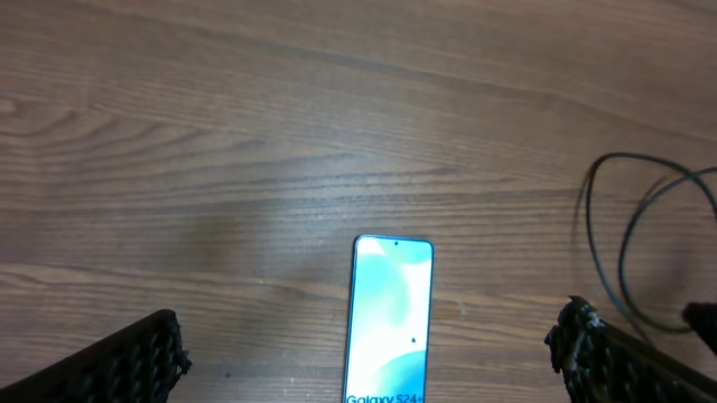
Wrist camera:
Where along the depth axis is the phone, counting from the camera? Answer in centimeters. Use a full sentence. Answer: In this image, the depth of the phone is roughly 32.8 cm.
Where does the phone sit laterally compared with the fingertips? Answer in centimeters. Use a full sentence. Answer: The arm's lateral step to align the jaws with the phone is 2.8 cm right.
